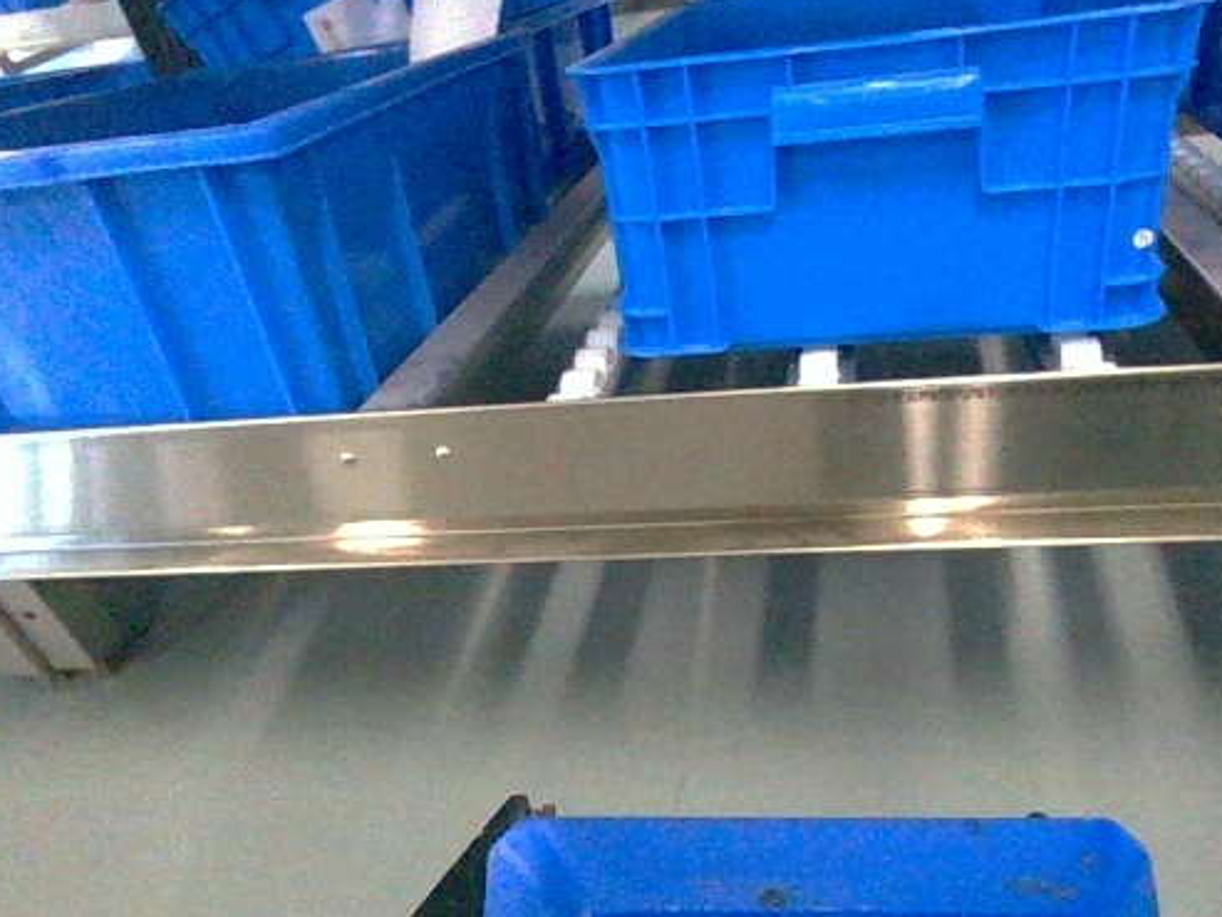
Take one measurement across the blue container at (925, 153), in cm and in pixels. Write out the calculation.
Actual size ≈ 28.8 cm
Edge pixels: (606, 172), (1168, 139)
Size in pixels = √((1168 − 606)² + (172 − 139)²) = 563 px
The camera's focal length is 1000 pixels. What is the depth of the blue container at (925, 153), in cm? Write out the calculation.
Depth = focal length × actual size ÷ size in pixels = 1000 × 28.8 ÷ 563 = 51.2 cm
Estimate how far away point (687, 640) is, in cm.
92.0
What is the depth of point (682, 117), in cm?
51.4
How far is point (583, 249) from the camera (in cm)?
85.3
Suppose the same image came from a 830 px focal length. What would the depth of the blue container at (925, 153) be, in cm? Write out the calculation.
Depth = focal length × actual size ÷ size in pixels = 830 × 28.8 ÷ 563 = 42.5 cm
